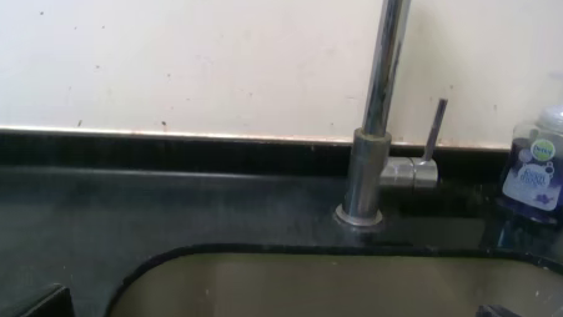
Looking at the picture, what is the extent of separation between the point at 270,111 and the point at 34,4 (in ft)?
0.991

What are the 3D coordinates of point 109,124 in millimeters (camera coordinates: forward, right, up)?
(527, -224, 44)

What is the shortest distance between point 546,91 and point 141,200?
541 mm

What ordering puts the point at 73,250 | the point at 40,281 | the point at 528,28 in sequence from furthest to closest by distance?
the point at 528,28, the point at 73,250, the point at 40,281

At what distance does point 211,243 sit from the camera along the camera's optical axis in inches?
15.62

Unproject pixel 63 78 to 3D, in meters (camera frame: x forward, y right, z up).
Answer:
(0.502, -0.271, 0.100)

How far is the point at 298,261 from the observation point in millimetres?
400

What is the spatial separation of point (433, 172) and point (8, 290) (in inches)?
16.28

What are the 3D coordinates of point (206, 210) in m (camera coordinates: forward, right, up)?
(0.457, -0.084, -0.059)

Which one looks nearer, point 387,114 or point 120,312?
point 120,312

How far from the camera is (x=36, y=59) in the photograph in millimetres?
491

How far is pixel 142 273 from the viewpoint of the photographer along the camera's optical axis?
1.146 feet

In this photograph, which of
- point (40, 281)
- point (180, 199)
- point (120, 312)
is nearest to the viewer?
point (120, 312)

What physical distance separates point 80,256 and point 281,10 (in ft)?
1.129

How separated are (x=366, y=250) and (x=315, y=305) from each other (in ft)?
0.245

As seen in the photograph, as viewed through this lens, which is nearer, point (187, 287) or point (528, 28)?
point (187, 287)

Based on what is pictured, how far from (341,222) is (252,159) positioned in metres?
0.152

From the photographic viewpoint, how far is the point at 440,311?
1.332ft

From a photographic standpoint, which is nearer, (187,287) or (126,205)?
(187,287)

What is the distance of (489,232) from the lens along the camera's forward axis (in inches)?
17.88

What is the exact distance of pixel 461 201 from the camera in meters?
0.519

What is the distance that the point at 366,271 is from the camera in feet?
1.327

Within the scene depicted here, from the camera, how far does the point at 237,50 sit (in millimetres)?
502
